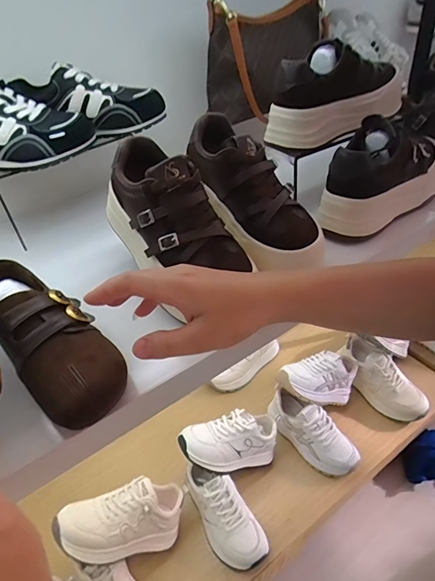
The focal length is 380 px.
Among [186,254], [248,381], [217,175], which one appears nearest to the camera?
[186,254]

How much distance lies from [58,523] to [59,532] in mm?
13

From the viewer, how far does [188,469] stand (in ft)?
2.546

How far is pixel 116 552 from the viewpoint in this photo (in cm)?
66.0

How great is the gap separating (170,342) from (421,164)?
1.458 ft

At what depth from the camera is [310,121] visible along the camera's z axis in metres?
0.495

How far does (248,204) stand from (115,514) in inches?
22.67

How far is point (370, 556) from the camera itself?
0.825 metres

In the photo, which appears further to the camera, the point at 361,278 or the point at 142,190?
the point at 142,190

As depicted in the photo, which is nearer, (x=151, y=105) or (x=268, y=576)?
(x=151, y=105)

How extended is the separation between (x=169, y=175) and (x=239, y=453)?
23.79 inches

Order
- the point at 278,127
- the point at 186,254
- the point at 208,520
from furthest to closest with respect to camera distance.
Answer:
the point at 208,520
the point at 278,127
the point at 186,254

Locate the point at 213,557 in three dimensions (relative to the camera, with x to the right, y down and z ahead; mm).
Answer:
(-7, 513, 740)

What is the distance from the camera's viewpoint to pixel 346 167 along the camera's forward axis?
1.618ft

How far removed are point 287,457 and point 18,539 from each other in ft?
2.385

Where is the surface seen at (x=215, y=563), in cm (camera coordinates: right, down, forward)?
(-0.4, 52.0, 73.3)

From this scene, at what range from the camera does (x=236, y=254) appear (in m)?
0.412

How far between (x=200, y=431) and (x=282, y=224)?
50.7 cm

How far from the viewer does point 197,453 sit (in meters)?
0.753

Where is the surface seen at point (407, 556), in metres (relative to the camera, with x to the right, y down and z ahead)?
(0.399, 0.559, 0.809)

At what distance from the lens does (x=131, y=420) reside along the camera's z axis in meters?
0.421

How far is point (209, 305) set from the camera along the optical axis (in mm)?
287

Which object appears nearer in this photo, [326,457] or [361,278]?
[361,278]
